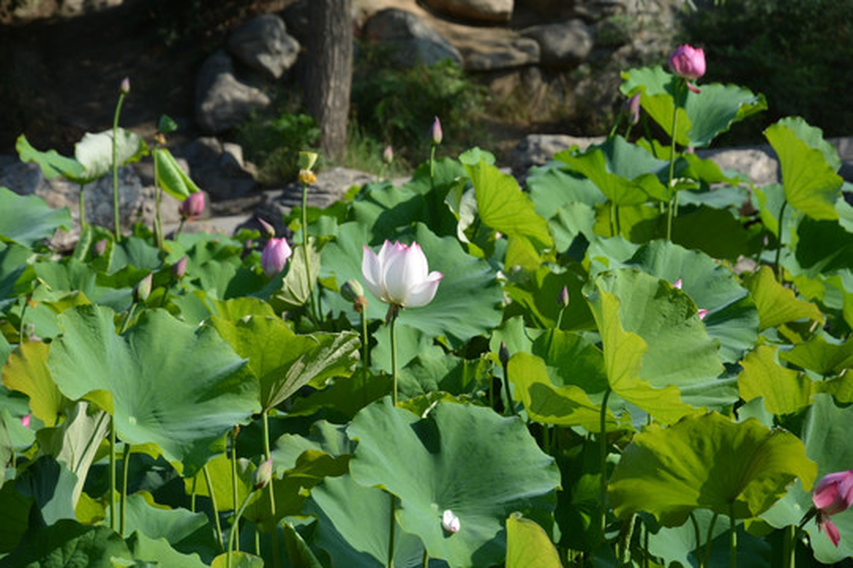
Prompt: Compute the norm of the vector from the green stalk at (x=116, y=168) to the white lotus flower at (x=400, y=275). Measure in centimeters. A rough figure will do.
Response: Roughly 199 cm

Prompt: Can you tell me which is farther away, the white lotus flower at (x=400, y=275) or the green stalk at (x=116, y=168)?
Response: The green stalk

Prompt: I want to know how far the pink lotus flower at (x=833, y=500) is from the camera. Measure in centimeters. A rough figure will do.
Response: Roughly 287 cm

Prompt: Which of the spot at (x=547, y=300) and the large round lotus leaf at (x=155, y=381) is at the front, depth-wise?
Response: The large round lotus leaf at (x=155, y=381)

Prompt: Given the spot at (x=487, y=483) and the spot at (x=5, y=270), return the one farther from the camera.
Response: The spot at (x=5, y=270)

Prompt: I'd like the distance from the camera to the spot at (x=400, y=434). Measure in centimeters. A rough figure will do.
Response: Roughly 303 cm

Prompt: How far is it from the spot at (x=547, y=300) over to the pink lotus flower at (x=833, y=500)? Measure in centimeters. A rough figure will do.
Response: Roughly 110 cm

Prompt: Quick check: how far is the large round lotus leaf at (x=155, y=381) from the spot at (x=487, y=483)? Measure in centimeters. A rough figure will do.
Response: Roughly 70 cm

